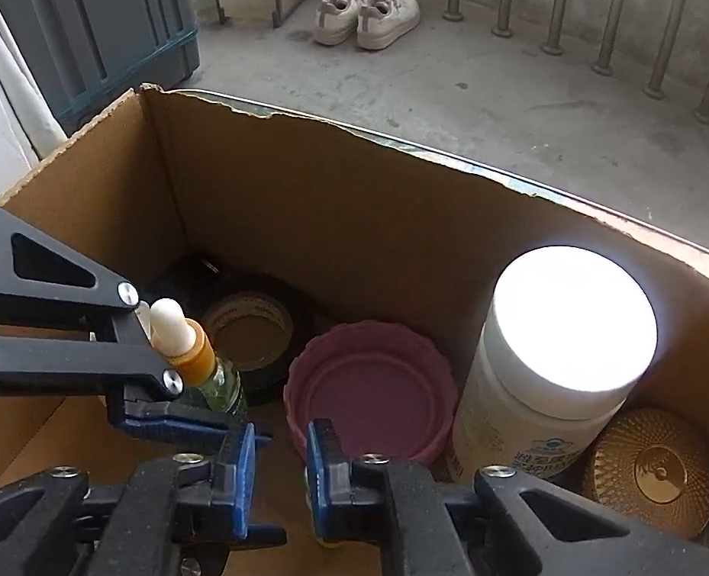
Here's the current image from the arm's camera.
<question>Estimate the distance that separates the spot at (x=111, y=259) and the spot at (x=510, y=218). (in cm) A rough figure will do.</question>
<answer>18</answer>
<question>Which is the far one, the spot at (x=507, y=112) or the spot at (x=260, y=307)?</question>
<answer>spot at (x=507, y=112)</answer>
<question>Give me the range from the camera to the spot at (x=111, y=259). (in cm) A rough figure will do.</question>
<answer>25</answer>
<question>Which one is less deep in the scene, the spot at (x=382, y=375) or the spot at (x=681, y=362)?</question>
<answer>spot at (x=681, y=362)</answer>
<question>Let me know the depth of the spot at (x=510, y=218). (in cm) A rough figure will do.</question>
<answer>18</answer>
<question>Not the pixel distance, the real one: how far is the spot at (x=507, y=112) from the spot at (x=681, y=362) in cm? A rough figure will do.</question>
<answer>106</answer>
